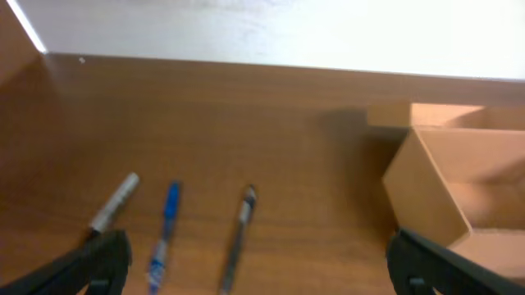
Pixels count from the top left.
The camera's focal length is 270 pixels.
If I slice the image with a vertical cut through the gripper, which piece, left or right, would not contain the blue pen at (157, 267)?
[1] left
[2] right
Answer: 2
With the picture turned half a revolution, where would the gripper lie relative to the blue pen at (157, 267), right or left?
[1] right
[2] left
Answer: 2
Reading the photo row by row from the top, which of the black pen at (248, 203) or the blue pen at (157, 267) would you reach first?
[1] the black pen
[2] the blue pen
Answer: 1
